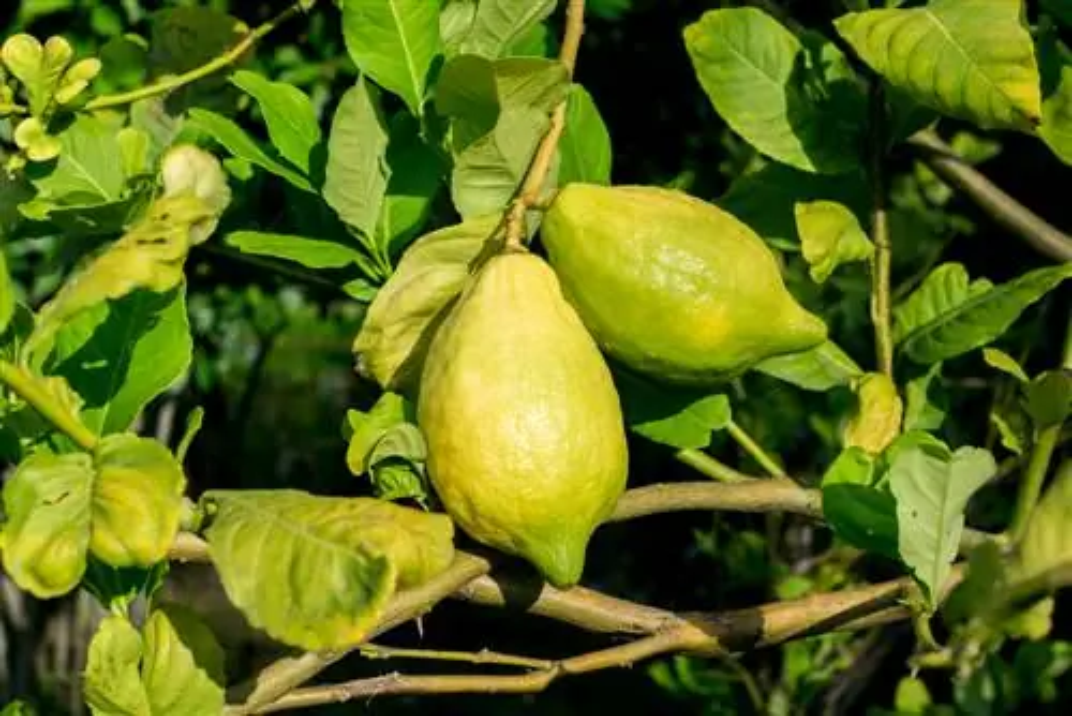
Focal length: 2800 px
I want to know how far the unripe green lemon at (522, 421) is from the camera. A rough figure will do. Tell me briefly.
The depth is 108 centimeters.
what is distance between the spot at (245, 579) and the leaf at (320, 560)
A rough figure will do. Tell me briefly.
About 3 centimeters.
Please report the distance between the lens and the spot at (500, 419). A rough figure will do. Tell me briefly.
108 centimeters or so.
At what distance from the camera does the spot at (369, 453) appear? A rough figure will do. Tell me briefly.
Roughly 116 centimeters from the viewpoint.
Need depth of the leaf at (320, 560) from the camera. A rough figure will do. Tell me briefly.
It's roughly 103 centimeters from the lens.
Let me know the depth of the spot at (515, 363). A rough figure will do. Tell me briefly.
It's roughly 109 centimeters from the lens.
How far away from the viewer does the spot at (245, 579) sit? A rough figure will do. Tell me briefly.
Roughly 103 centimeters.
